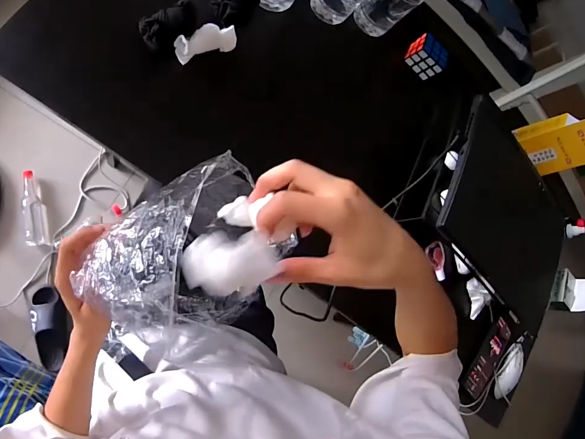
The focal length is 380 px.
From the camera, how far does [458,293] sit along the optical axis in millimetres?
620

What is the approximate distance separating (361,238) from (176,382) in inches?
14.75

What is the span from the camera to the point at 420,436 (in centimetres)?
30.6

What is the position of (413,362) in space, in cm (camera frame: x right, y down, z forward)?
(16.0, 17.2, 43.0)

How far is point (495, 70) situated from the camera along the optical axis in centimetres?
141.2

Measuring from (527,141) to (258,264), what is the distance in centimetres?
70.5

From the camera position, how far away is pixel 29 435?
317 millimetres

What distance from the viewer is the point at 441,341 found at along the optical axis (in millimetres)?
404

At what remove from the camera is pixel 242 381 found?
0.512m

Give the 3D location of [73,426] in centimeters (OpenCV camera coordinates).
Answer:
(-26.1, 26.6, 35.9)

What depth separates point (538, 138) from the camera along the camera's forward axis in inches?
25.82

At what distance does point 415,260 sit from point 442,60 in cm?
45.7

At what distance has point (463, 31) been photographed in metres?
1.274

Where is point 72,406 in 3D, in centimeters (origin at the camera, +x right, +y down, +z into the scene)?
(-25.5, 23.1, 35.4)

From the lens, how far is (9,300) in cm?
86.6

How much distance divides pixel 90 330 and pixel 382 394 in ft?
1.161
